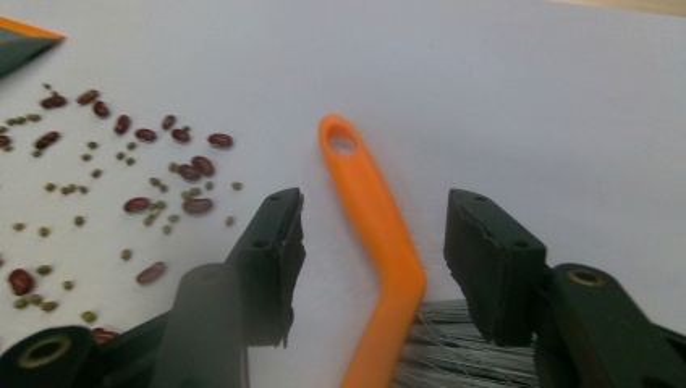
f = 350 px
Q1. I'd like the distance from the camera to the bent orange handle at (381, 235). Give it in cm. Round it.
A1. 16

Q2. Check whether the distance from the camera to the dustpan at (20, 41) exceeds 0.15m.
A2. Yes

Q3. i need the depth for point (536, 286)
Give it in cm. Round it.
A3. 7

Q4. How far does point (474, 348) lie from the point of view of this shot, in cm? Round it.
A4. 13

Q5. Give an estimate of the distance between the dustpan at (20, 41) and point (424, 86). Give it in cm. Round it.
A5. 31

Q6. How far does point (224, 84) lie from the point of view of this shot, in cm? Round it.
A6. 25

